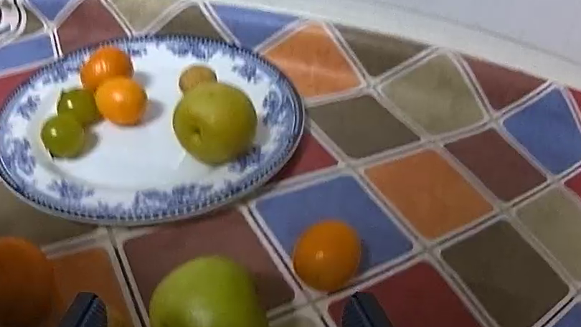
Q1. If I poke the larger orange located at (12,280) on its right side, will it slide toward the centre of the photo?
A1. no

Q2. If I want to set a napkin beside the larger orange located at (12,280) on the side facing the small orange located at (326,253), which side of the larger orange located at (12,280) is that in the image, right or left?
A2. right

